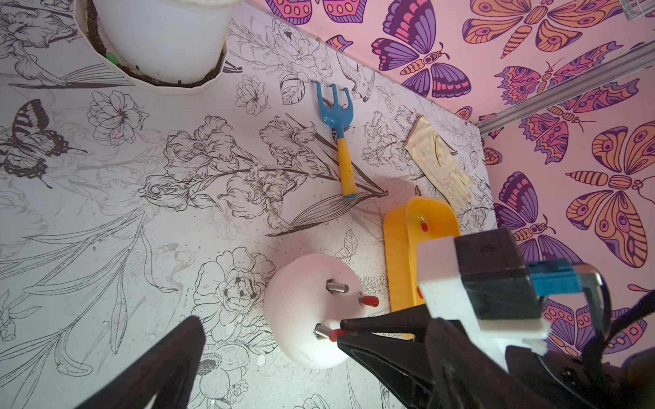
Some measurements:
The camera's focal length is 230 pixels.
- Range to pixel (475, 86), in mm?
= 637
- How far does pixel (426, 258) lie from the point of view of this shot, in mm?
= 124
- Along the viewing direction, how far away is pixel (194, 374), in mm?
= 88
- Checking: how far is pixel (553, 301) from my camera right now, in mm?
= 612
- How far away from the viewer does pixel (515, 80) sit, in mm?
= 619
- the depth at pixel (104, 306), in mm?
= 230
- Tell me the distance from the viewpoint to pixel (558, 207). Answer in mm.
= 626
